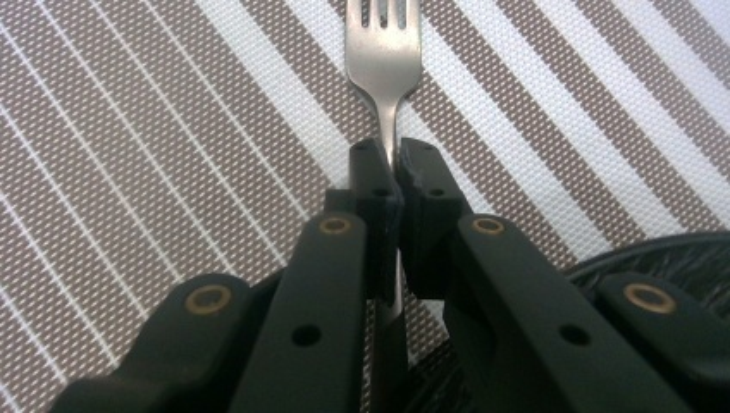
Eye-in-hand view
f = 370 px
Q: Find the fork. Give the pixel, then the depth in cm. Answer 'skip' if you can't see it.
A: (384, 59), 10.5 cm
Q: depth from camera for the point at (593, 157)
A: 11.6 cm or so.
Q: Camera distance of the striped mat at pixel (173, 129)? Answer 'skip' if you can't see it.
A: It's 10.9 cm away.
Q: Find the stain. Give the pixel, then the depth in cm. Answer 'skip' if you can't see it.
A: skip
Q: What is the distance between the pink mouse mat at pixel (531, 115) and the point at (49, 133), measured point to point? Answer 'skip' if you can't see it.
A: skip
